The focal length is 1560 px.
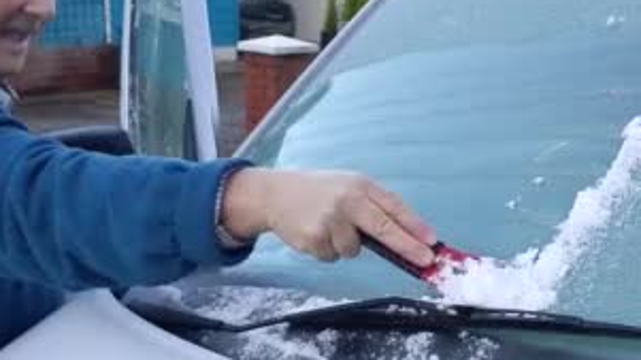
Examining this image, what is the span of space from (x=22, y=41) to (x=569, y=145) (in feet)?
2.46

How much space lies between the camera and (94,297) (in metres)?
2.06

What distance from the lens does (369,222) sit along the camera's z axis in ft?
5.21

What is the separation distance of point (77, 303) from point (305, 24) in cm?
1676

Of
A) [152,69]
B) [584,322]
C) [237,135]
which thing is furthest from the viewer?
[237,135]

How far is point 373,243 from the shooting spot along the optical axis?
1.61m

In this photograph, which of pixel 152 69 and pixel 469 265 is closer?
pixel 469 265

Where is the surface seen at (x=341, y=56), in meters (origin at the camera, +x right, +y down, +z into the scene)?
(0.03, -0.20, 2.52)

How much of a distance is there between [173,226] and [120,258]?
0.25ft

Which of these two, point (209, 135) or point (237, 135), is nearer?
point (209, 135)

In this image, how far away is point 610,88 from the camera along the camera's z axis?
6.56 feet

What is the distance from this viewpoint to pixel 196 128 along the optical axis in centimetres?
254

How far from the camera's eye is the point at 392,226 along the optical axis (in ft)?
5.26

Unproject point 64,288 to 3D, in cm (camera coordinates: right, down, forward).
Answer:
(-31, 13, 190)

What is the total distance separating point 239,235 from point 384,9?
3.16 feet

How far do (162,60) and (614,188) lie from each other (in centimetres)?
122

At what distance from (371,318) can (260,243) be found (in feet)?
1.30

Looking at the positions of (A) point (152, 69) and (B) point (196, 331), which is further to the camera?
(A) point (152, 69)

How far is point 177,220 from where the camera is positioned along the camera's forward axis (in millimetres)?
1646

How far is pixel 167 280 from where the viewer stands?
1.72 metres

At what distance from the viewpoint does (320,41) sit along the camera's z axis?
1759cm

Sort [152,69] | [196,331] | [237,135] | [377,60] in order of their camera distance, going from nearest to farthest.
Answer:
1. [196,331]
2. [377,60]
3. [152,69]
4. [237,135]

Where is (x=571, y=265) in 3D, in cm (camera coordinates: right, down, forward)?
(28, 9, 171)
